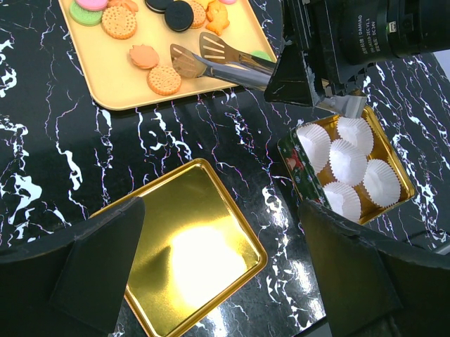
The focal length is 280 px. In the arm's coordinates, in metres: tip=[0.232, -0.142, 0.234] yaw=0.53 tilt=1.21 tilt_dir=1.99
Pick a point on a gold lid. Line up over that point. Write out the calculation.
Gold lid: pixel (190, 253)
Where the gripper would land: (171, 239)
Offset right in the image ≈ 0.026 m
Offset up in the image ≈ -0.017 m
Image right, in the arm's axes = (cos(yaw), sin(yaw)) = (cos(0.53), sin(0.53)) = (0.863, 0.506)
Image up, in the arm's axes = (-sin(yaw), cos(yaw)) = (-0.506, 0.863)
Move = offset right · image right + offset up · image up = 0.026 · (0.863, 0.506) + (-0.017) · (-0.506, 0.863) = (0.031, -0.002) m
Goal = tip + move = (0.232, -0.142) + (0.031, -0.002) = (0.263, -0.144) m
Distance to move = √(0.031² + (-0.002)²) = 0.031 m
Lined up already (within 0.02 m)? 0.031 ≥ 0.02, so no
